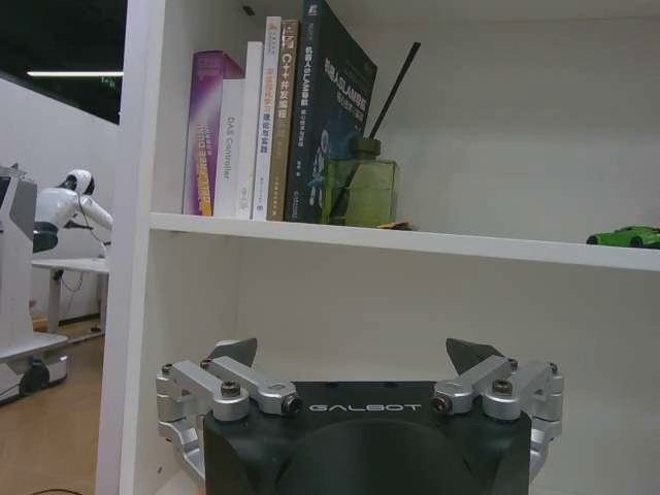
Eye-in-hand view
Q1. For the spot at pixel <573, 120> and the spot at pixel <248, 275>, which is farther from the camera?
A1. the spot at pixel <248, 275>

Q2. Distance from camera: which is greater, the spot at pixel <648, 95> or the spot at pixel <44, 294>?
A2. the spot at pixel <44, 294>

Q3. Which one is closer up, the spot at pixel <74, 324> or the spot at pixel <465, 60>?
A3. the spot at pixel <465, 60>

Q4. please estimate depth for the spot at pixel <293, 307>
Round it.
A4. approx. 65 cm

